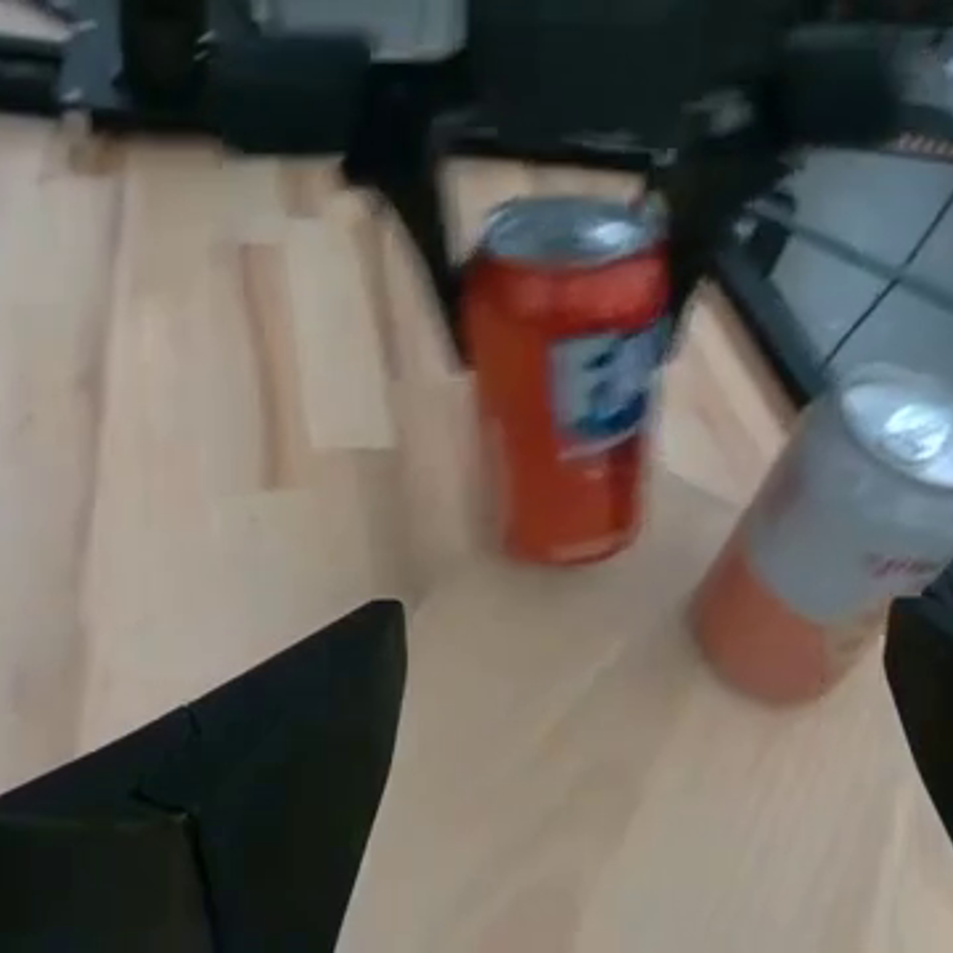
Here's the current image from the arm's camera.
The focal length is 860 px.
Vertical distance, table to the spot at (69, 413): 0cm
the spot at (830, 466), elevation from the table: 15cm
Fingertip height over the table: 23cm
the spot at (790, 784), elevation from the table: 4cm
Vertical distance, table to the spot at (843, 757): 4cm
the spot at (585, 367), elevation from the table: 15cm
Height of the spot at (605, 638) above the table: 4cm
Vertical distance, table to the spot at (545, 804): 4cm
